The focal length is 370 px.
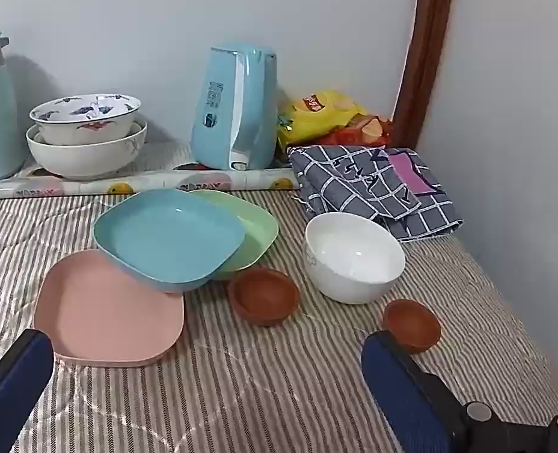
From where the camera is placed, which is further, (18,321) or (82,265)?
(82,265)

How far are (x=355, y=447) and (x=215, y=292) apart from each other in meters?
0.217

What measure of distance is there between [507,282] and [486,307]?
8.06 inches

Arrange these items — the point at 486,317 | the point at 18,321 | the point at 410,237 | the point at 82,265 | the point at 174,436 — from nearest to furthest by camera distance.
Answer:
1. the point at 174,436
2. the point at 18,321
3. the point at 82,265
4. the point at 486,317
5. the point at 410,237

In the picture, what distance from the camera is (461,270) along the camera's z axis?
1.726 feet

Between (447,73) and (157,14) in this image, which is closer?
(157,14)

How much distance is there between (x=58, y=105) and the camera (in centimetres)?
52.3

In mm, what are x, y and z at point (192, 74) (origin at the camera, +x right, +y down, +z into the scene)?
(-151, -281, 624)

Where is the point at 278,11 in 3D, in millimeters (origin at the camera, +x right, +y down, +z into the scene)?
(15, -401, 610)

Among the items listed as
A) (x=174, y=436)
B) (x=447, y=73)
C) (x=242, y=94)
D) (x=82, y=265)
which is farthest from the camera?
(x=447, y=73)

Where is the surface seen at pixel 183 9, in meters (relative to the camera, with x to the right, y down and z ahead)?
(-0.150, -0.380, 0.551)

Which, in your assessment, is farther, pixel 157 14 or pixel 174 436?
pixel 157 14

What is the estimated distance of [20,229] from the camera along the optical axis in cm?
39.4

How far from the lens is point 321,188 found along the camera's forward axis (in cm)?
52.6

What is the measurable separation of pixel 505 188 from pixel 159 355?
25.76 inches

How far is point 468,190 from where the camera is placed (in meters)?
0.702

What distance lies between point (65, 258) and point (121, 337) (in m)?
0.111

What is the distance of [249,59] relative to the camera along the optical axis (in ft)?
1.549

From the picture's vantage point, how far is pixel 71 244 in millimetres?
395

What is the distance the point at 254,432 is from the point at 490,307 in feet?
1.266

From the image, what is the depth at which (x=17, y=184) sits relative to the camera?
433 millimetres

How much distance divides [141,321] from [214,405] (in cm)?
11.0

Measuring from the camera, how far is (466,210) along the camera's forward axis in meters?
0.712
